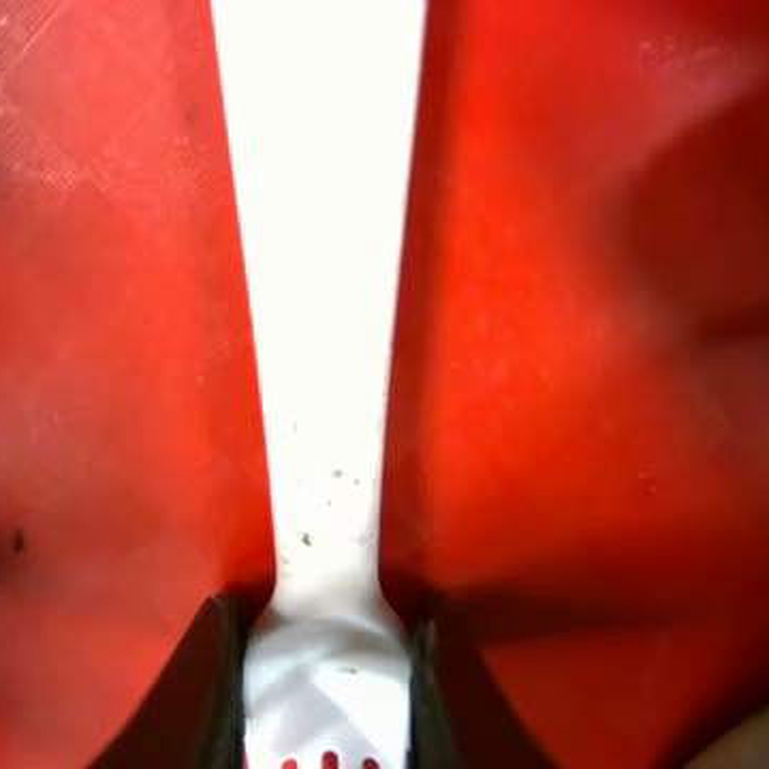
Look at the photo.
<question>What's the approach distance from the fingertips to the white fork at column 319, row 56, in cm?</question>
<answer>0.7 centimetres.</answer>
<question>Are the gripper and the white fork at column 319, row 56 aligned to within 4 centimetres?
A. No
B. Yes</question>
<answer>A. No</answer>
